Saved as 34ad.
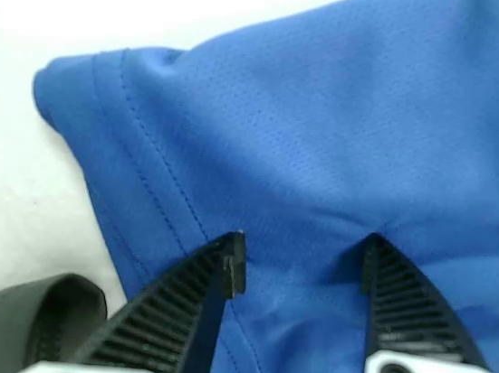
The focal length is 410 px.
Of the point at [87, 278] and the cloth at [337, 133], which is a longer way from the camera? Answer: the point at [87, 278]
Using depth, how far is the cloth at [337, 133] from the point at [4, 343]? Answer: 107 mm
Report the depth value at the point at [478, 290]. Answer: 125 mm
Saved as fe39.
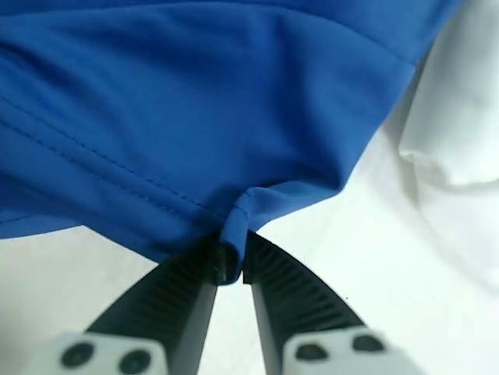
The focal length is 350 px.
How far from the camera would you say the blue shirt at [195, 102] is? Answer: 129 mm
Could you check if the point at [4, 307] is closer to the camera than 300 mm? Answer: yes
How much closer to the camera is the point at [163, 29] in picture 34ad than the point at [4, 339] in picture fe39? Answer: 34 mm
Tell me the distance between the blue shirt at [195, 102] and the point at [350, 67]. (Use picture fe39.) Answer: 57 mm
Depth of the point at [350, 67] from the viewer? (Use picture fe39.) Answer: 125 mm
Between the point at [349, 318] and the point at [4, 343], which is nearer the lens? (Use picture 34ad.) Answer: the point at [4, 343]
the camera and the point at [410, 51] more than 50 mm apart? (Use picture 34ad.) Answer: yes
